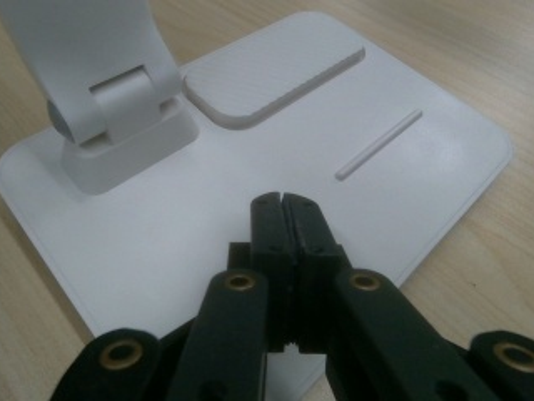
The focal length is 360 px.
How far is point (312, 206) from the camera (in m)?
0.093
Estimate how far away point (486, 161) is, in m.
0.143
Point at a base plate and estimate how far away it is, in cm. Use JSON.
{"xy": [132, 243], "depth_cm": 11.2}
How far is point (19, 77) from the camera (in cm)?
17.4
